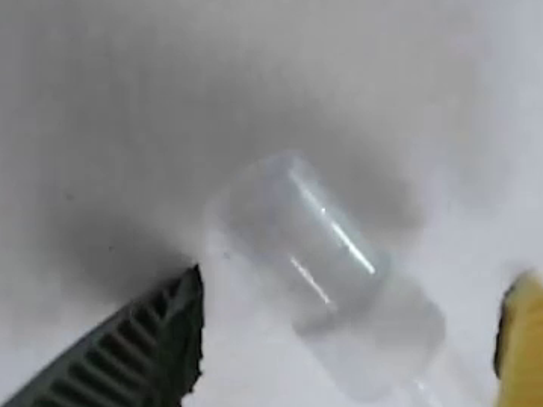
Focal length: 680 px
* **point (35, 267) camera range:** 4.8 inches.
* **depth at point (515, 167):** 5.9 inches.
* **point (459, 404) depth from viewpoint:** 6.3 inches.
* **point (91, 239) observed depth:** 4.9 inches.
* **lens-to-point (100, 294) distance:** 5.0 inches.
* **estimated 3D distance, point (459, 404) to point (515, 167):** 2.2 inches.
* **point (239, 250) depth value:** 5.3 inches.
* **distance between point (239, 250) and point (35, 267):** 1.5 inches.
